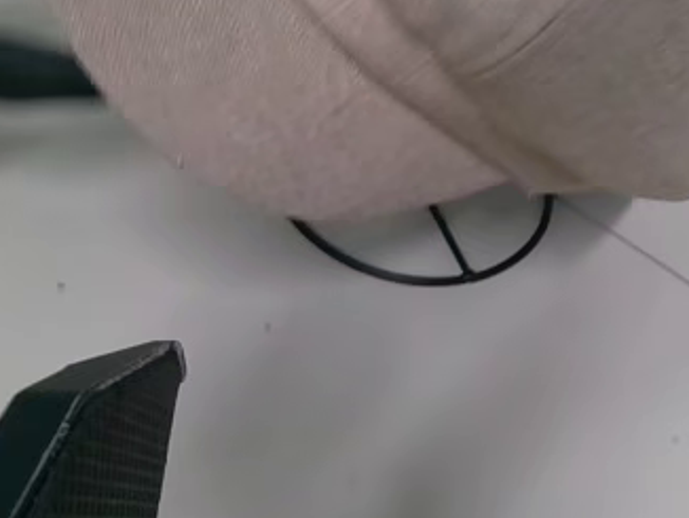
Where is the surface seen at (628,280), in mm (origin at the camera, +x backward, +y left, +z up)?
(-335, -115, -9)

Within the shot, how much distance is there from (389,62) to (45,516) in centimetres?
14.1

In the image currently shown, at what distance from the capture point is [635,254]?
0.345 meters

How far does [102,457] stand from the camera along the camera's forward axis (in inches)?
3.00

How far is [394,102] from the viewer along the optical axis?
19.4cm

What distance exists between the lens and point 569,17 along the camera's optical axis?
0.175 metres

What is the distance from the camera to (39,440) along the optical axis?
0.069m

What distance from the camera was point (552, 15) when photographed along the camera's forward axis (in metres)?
0.174

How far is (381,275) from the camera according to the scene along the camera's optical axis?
0.314m

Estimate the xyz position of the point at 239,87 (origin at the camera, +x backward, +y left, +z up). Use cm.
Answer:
(-19.7, 2.4, 3.9)

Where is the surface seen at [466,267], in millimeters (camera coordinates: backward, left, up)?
(-323, -47, -4)

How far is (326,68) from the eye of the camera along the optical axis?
192mm

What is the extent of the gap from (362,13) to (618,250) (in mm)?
202

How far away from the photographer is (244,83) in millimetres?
197
